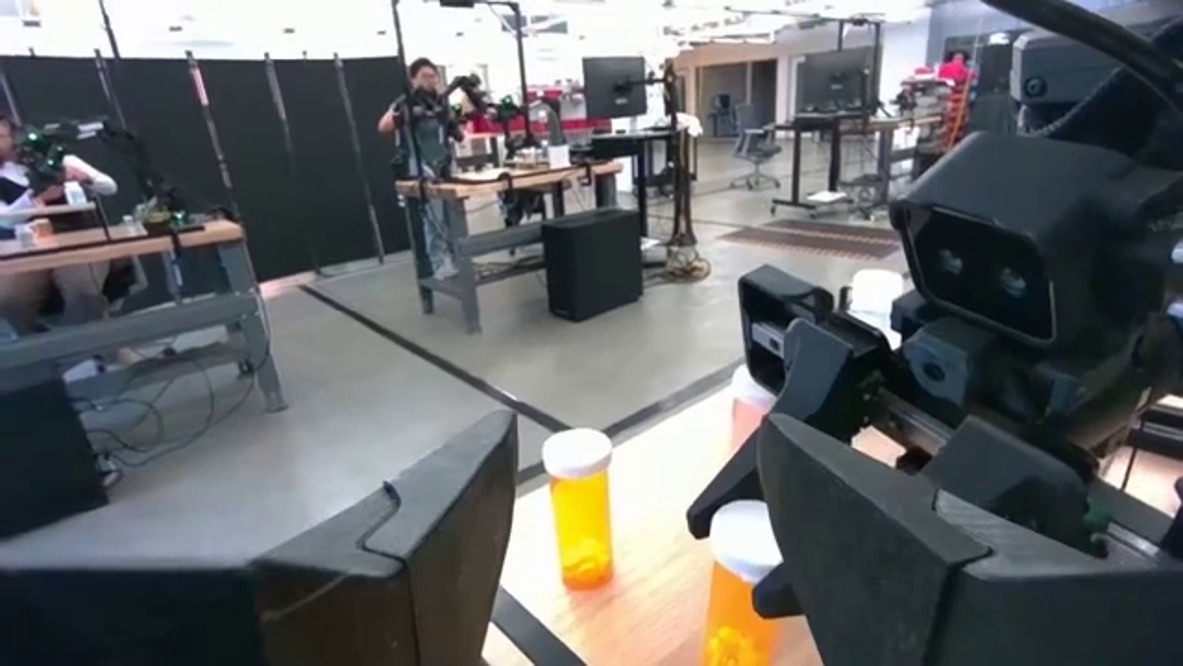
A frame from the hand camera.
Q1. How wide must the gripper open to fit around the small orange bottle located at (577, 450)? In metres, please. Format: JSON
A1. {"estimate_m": 0.022}

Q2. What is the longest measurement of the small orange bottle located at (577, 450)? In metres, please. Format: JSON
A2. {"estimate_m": 0.066}

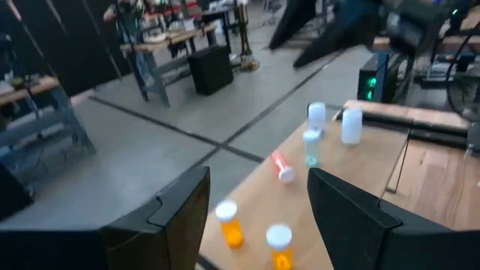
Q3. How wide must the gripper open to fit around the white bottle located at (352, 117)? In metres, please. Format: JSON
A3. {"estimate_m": 0.033}

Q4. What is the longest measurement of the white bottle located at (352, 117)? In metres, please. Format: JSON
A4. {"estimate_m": 0.066}

